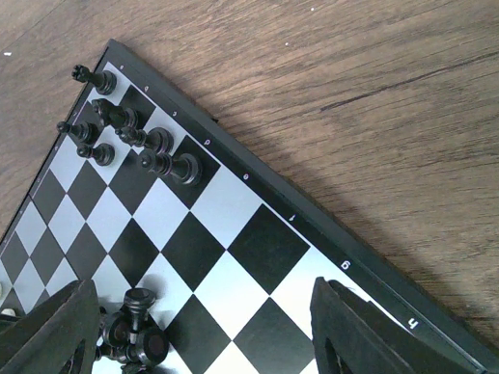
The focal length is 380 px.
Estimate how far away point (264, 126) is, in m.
0.21
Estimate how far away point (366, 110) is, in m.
0.18
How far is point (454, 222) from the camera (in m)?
0.15
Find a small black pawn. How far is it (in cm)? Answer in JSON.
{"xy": [104, 80], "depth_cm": 25.7}
